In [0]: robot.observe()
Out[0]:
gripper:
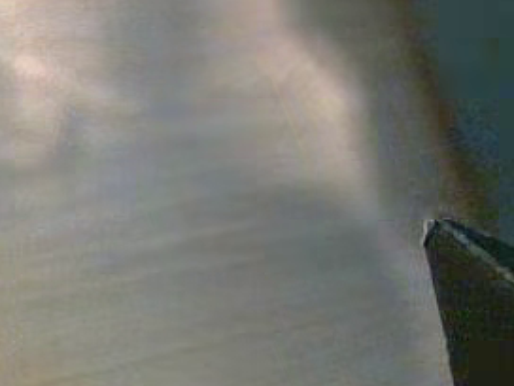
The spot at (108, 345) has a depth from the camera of 0.566 m.
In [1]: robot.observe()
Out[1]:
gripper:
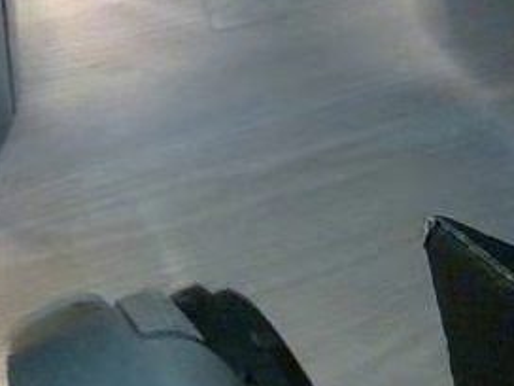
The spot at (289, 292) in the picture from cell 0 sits 0.620 m from the camera.
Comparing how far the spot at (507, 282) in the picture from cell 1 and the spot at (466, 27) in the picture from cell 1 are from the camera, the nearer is the spot at (507, 282) in the picture from cell 1.
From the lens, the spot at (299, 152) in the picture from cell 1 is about 0.568 m away.
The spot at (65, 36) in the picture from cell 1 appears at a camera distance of 0.555 m.
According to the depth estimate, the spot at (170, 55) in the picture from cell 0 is 0.653 m from the camera.
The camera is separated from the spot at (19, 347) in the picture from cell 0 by 0.546 m.
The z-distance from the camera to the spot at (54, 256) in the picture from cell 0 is 0.574 m.
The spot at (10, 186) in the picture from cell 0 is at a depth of 0.580 m.
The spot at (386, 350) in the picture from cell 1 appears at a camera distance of 0.540 m.
